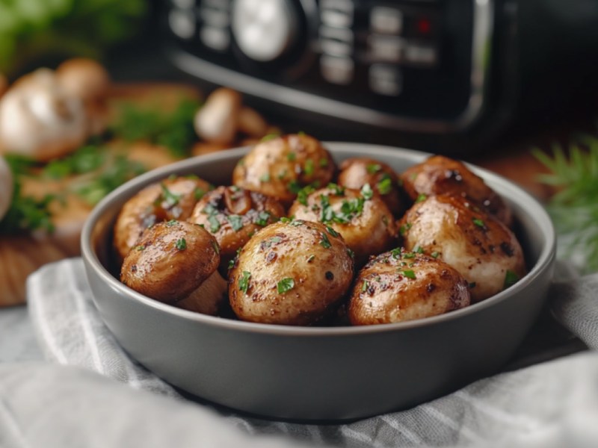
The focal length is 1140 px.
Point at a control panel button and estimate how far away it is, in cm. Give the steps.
Location: (386, 48)
Edge pixels: (368, 46), (403, 50)
Size in the image = sqrt((403 - 368)^2 + (50 - 46)^2) = 35 px
Real size: about 1.8 cm
Distance from the camera = focal length * real size / size in the image = 1140 * 1.8 / 35 = 58.6 cm
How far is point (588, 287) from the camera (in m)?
0.466
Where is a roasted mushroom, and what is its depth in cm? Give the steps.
Location: (290, 274)
Edge pixels: (229, 298), (348, 252)
Size in the image = sqrt((348 - 229)^2 + (298 - 252)^2) = 128 px
Real size: about 4.6 cm
Distance from the camera = focal length * real size / size in the image = 1140 * 4.6 / 128 = 41.0 cm
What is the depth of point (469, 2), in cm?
55.5
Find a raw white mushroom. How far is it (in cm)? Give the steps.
Location: (219, 116)
Edge pixels: (208, 141), (230, 89)
Size in the image = sqrt((230 - 208)^2 + (141 - 89)^2) = 56 px
Real size: about 3.3 cm
Distance from the camera = focal length * real size / size in the image = 1140 * 3.3 / 56 = 67.2 cm
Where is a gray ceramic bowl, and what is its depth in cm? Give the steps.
Location: (321, 352)
Edge pixels: (104, 318), (530, 325)
Size in the image = sqrt((530 - 104)^2 + (325 - 318)^2) = 426 px
Real size: about 15.3 cm
Distance from the camera = focal length * real size / size in the image = 1140 * 15.3 / 426 = 40.9 cm
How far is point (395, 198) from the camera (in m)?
0.478
